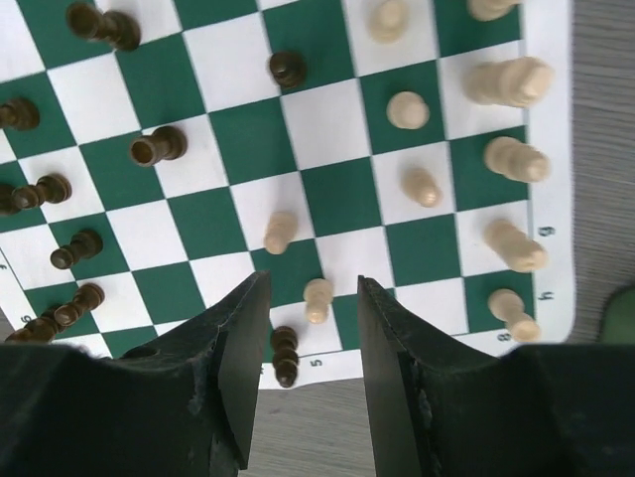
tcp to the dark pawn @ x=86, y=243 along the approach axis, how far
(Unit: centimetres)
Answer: Approx. 5.0 centimetres.
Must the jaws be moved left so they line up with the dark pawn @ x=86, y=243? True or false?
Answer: True.
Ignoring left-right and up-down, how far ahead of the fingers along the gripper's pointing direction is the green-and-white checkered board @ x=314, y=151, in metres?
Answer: 0.074 metres along the approach axis.
